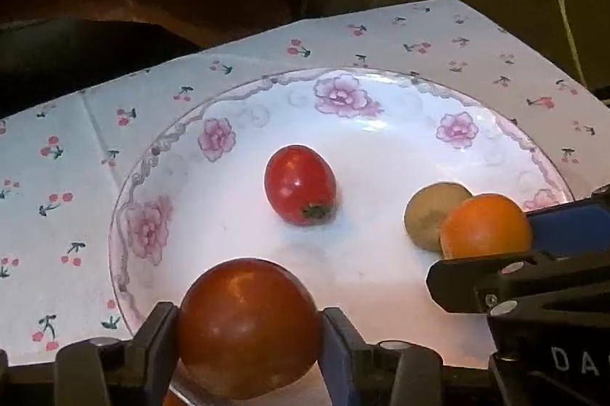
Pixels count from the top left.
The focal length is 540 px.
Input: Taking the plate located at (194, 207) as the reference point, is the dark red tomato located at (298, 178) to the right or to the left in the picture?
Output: Right
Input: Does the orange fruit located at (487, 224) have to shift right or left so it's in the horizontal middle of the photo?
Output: Left
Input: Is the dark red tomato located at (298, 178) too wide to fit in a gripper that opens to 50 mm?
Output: No
